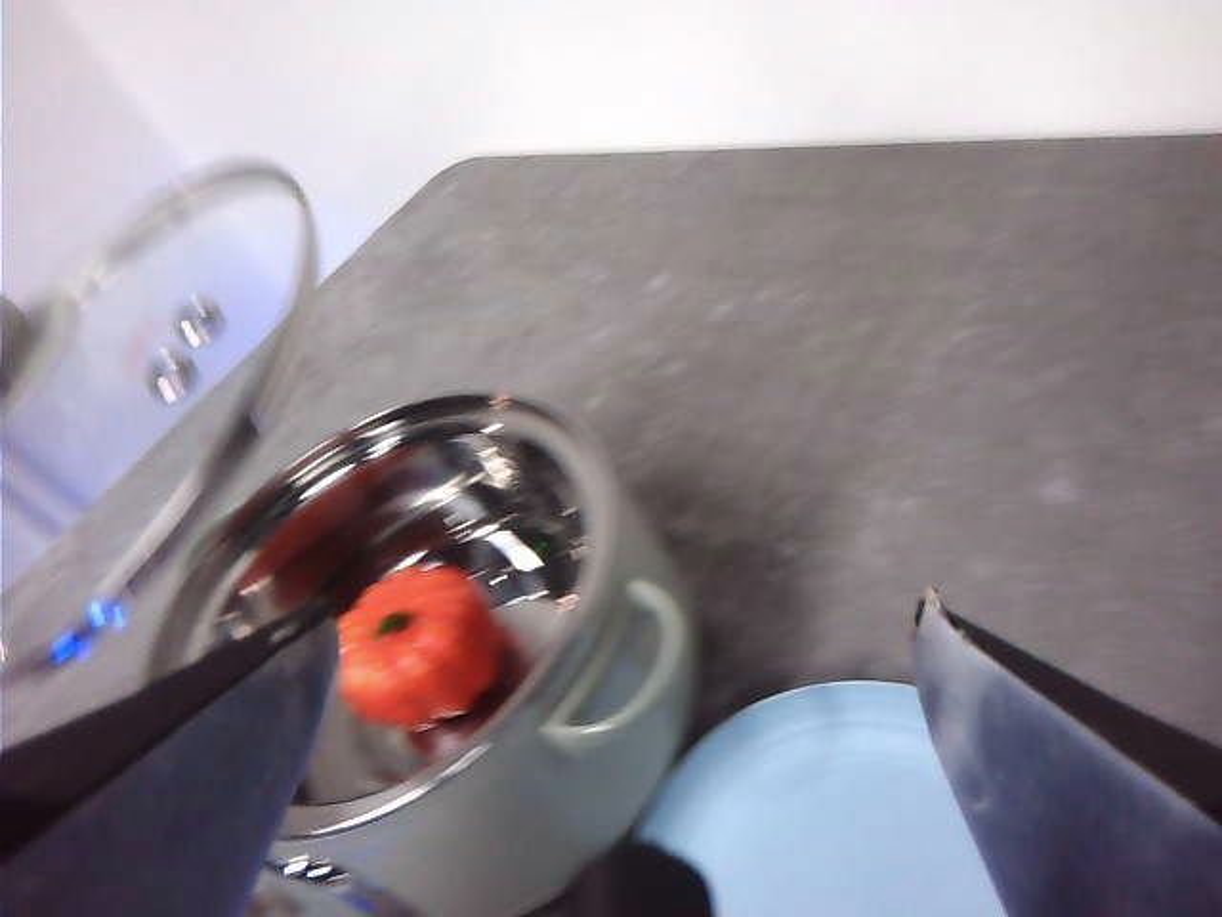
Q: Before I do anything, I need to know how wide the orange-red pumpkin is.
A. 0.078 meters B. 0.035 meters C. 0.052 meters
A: A.
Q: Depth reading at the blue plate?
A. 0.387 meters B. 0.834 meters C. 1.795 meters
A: A.
